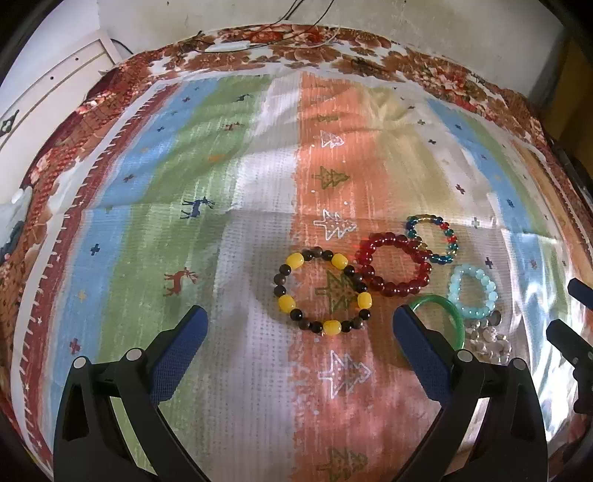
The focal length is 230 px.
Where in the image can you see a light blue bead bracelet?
(473, 291)

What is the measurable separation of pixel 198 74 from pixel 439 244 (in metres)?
0.641

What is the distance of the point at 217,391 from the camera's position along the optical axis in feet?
0.450

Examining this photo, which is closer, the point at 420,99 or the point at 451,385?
the point at 451,385

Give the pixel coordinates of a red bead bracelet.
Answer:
(392,264)

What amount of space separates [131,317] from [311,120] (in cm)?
34.6

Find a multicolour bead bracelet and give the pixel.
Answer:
(431, 238)

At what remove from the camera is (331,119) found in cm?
31.9

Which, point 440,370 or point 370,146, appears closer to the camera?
point 440,370

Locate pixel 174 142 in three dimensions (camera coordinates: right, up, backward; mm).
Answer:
(-188, 152, -277)

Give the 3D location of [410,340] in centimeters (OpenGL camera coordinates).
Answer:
(5.0, -4.3, -8.9)

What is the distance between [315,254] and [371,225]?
6.9cm

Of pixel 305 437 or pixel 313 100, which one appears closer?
pixel 305 437

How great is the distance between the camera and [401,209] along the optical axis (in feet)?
0.778

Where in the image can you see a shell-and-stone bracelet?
[486,337]

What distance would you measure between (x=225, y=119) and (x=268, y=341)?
1.060ft

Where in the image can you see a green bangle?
(453, 313)

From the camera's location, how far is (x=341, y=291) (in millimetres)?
189

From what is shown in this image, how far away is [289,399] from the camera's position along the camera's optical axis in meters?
0.140

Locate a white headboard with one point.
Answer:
(44, 92)

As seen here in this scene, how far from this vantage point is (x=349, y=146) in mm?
287

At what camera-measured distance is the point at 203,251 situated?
0.196 metres

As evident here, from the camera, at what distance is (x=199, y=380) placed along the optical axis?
14.0 centimetres
